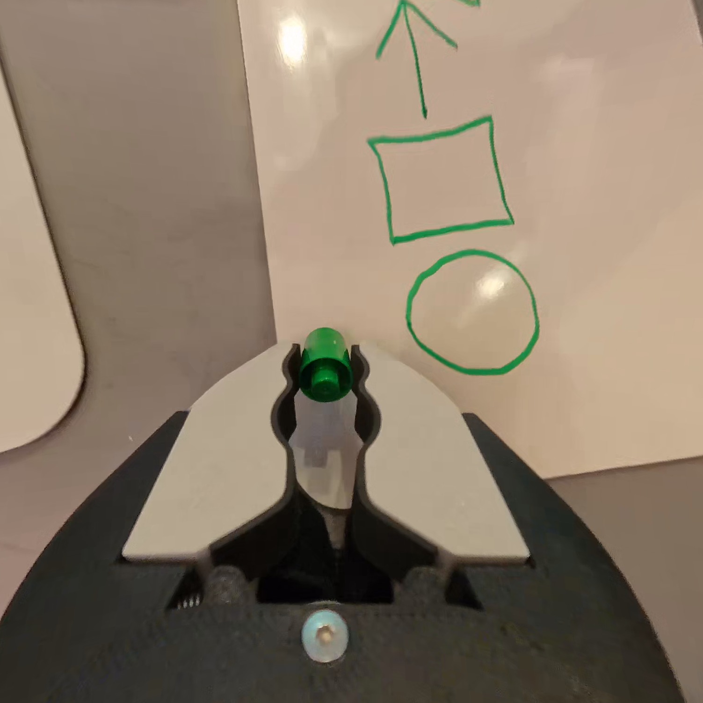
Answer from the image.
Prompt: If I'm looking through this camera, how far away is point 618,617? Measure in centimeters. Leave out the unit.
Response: 5.5

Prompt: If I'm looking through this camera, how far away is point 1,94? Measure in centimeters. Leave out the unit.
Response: 14.9

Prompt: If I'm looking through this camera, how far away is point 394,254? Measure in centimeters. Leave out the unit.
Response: 16.7

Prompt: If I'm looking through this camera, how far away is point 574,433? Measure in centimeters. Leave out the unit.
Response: 16.4

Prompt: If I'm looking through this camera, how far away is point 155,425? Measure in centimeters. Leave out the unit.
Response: 13.7

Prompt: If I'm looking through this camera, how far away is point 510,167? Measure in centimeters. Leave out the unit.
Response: 18.3

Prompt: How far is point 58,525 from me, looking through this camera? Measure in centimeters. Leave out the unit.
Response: 12.5

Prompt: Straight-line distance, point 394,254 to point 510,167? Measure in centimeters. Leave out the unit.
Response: 7.0

